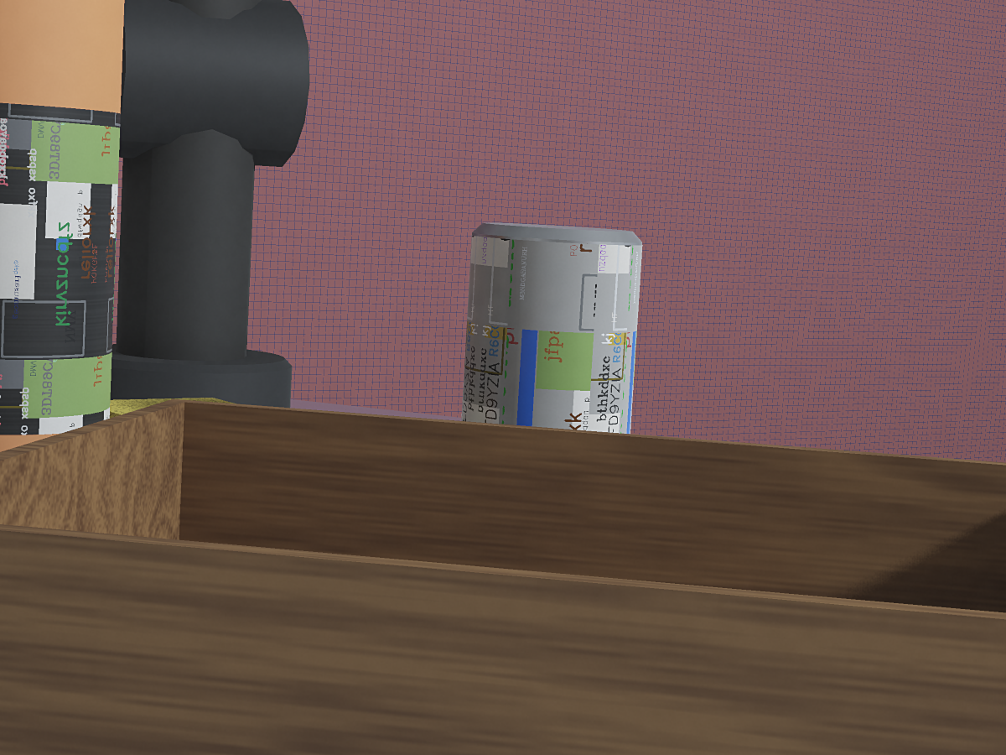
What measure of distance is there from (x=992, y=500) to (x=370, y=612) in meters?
0.28

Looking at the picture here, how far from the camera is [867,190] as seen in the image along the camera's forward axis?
162.64 inches

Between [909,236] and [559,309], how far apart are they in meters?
3.64

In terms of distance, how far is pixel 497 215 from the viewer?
3626 millimetres

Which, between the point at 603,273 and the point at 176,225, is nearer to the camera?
the point at 603,273

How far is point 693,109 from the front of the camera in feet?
12.63

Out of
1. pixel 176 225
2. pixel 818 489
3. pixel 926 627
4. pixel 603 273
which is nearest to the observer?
pixel 926 627

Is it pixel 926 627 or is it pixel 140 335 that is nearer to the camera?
pixel 926 627

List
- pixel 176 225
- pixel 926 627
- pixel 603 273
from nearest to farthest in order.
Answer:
pixel 926 627
pixel 603 273
pixel 176 225

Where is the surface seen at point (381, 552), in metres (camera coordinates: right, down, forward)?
(-0.041, 0.058, 0.632)

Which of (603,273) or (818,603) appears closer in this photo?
(818,603)

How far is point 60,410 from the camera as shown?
0.67 m

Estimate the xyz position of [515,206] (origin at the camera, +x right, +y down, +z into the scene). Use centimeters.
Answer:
(2.5, -33.0, 364.7)

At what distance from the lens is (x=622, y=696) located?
0.38m

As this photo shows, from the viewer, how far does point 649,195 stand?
12.516 feet

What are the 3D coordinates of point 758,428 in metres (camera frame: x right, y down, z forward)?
(0.547, 0.109, 4.041)

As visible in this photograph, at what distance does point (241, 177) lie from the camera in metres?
1.01

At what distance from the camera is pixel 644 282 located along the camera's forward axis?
12.576 ft

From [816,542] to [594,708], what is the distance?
0.24m

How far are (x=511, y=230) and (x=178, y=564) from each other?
1.089 feet

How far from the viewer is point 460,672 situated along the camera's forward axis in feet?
1.27

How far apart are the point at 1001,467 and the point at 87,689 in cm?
31.7

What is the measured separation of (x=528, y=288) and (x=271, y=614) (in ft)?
1.06
